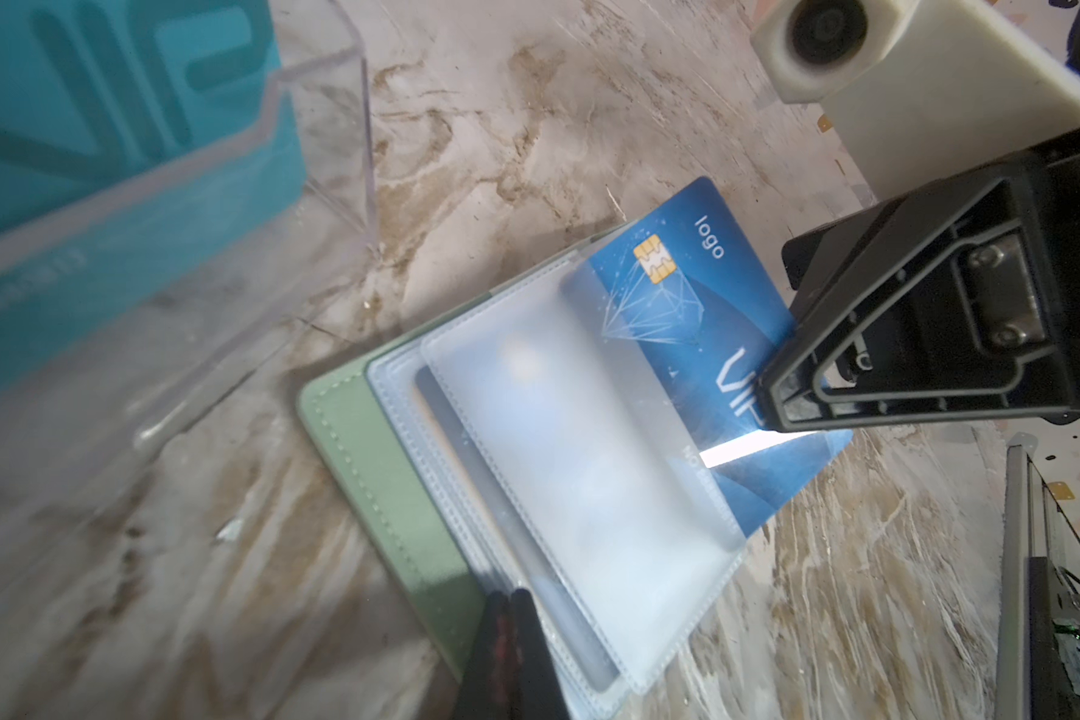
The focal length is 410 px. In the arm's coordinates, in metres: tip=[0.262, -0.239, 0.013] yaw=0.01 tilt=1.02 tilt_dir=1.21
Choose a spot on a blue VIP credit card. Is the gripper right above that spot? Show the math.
Blue VIP credit card: at (696, 303)
Spot straight below the gripper: (488, 621)
Offset right in the image ≈ 0.039 m
Offset up in the image ≈ 0.073 m
Image right, in the arm's axes = (cos(yaw), sin(yaw)) = (cos(0.01), sin(0.01)) = (1.000, 0.010)
Image up, in the arm's axes = (-sin(yaw), cos(yaw)) = (-0.010, 1.000)
Move = offset right * image right + offset up * image up = 0.039 * (1.000, 0.010) + 0.073 * (-0.010, 1.000) = (0.038, 0.073) m
Goal = tip + move = (0.262, -0.239) + (0.038, 0.073) = (0.300, -0.166) m
Length of the move = sqrt(0.038^2 + 0.073^2) = 0.082 m
Lined up (within 0.02 m)? 0.082 >= 0.02, so no
